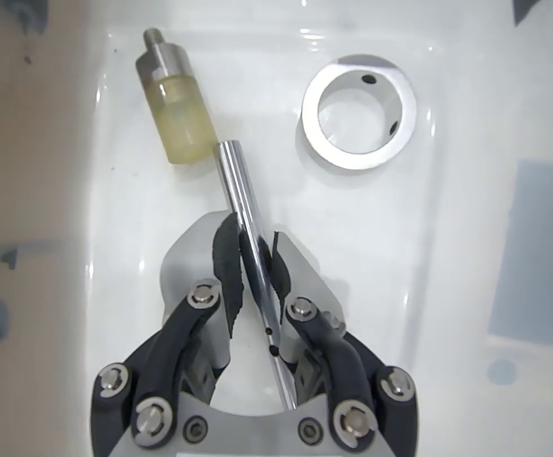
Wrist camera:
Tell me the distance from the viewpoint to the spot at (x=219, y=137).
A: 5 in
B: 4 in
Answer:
A
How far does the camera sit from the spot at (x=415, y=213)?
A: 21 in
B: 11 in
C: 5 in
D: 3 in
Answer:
C
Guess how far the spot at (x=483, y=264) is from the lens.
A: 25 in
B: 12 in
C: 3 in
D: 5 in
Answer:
D
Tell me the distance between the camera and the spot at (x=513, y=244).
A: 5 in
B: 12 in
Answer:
A
